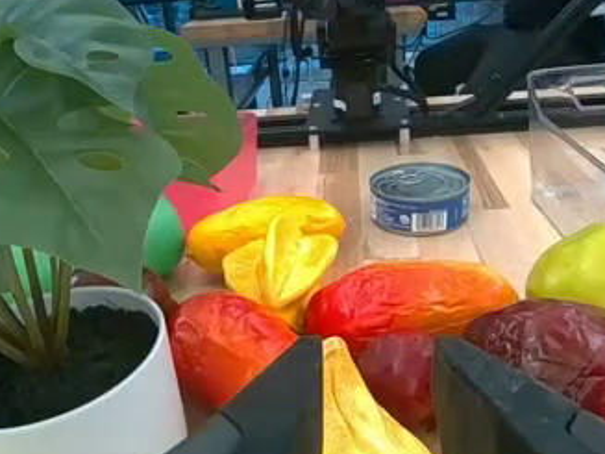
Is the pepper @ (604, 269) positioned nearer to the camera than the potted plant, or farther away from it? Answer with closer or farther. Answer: farther
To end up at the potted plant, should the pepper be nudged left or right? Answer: left
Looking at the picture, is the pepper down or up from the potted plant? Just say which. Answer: down
